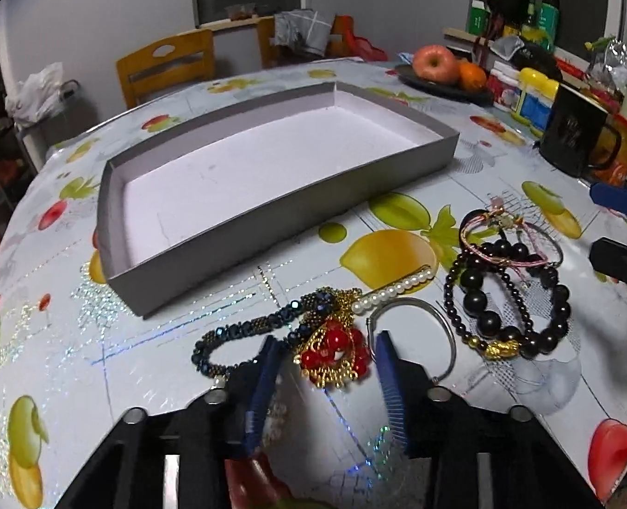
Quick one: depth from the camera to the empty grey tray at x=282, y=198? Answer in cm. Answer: The camera is 15.6 cm from the empty grey tray at x=282, y=198.
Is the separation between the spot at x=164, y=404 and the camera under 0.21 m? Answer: Yes
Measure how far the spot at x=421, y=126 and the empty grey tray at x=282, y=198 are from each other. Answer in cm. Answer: About 19.1 cm, straight-line.
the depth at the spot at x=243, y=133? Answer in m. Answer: Maybe 0.300 m.
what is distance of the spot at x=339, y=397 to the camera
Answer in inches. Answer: That's 4.6 in.
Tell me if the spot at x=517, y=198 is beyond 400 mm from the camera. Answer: No
